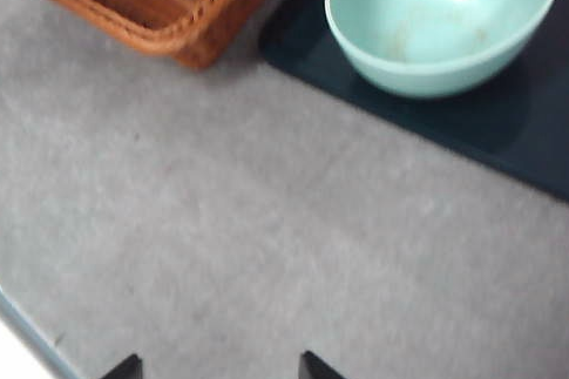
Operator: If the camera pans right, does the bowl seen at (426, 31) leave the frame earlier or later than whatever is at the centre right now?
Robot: later
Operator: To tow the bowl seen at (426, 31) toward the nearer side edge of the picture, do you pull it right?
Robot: yes
